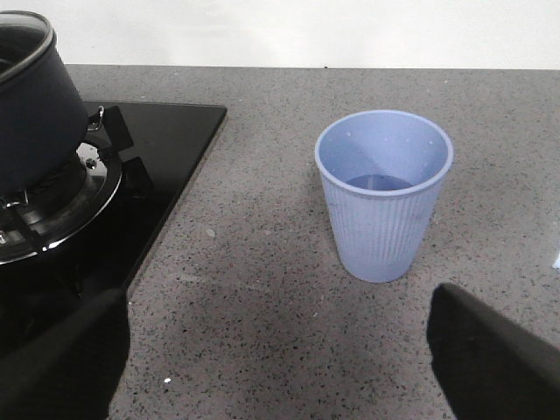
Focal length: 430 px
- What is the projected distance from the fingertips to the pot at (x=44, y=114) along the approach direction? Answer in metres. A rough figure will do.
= 0.23
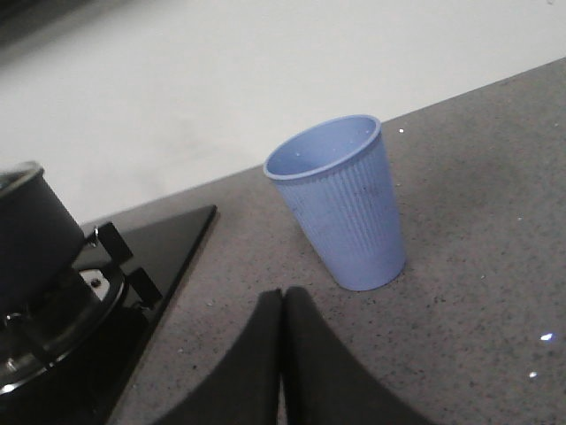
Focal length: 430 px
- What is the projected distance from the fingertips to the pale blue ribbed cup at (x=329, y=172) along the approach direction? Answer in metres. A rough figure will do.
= 0.14
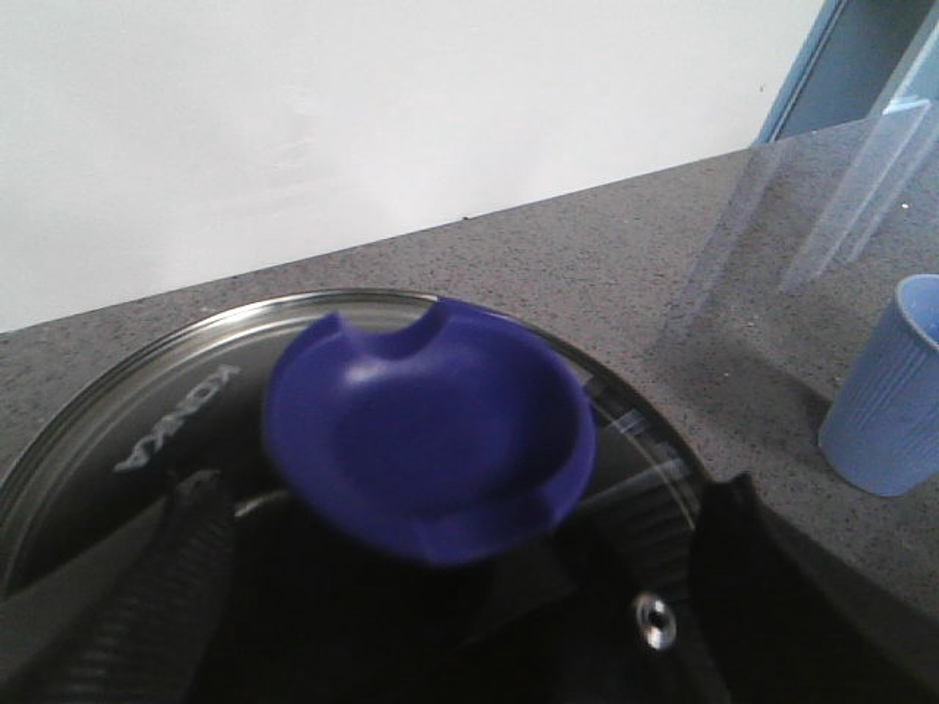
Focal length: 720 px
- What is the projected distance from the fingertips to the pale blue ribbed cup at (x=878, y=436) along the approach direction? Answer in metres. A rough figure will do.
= 0.23
